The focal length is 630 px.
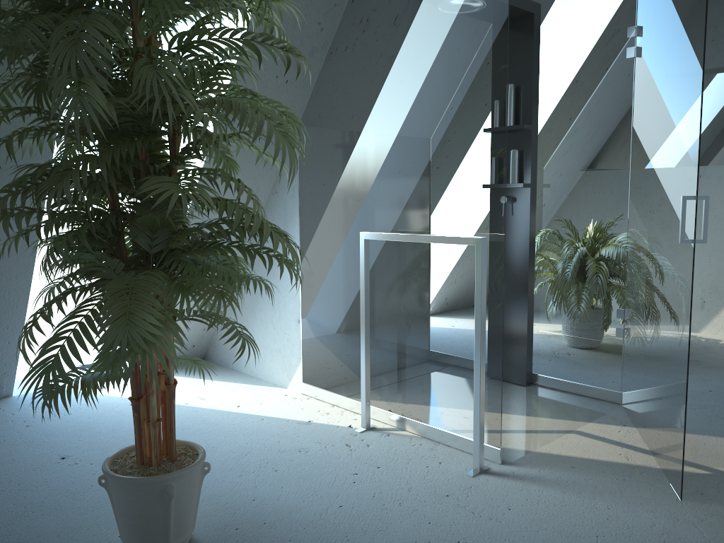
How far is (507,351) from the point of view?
3.43 meters

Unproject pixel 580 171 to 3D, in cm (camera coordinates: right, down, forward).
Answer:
(108, -50, 310)

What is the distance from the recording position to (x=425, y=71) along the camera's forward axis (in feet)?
8.12

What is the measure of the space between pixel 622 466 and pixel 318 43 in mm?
2172

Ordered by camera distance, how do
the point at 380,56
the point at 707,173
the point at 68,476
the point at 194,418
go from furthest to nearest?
the point at 707,173 > the point at 194,418 > the point at 380,56 > the point at 68,476

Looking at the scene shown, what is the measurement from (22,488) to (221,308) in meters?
1.68

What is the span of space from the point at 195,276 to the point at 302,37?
63.3 inches

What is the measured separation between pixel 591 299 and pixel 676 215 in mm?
1000

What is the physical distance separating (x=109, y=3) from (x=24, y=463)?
5.70 feet

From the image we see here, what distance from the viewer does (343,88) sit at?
9.29 ft

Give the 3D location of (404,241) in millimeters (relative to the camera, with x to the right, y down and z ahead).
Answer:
(168, -118, 2460)

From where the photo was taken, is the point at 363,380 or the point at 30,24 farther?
the point at 363,380

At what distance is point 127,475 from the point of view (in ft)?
5.63

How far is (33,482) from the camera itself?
2240 mm

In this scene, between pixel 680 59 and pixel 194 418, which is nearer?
pixel 680 59

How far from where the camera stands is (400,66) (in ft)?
8.44

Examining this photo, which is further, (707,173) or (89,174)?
(707,173)

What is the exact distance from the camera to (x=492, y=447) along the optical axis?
2.38 metres

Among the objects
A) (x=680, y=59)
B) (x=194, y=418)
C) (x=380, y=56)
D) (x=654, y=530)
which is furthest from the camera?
(x=194, y=418)

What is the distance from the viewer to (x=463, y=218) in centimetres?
240

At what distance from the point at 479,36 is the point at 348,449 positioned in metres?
1.66

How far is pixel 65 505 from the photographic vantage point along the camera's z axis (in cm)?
207

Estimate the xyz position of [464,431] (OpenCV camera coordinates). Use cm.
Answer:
(40, 63, 248)
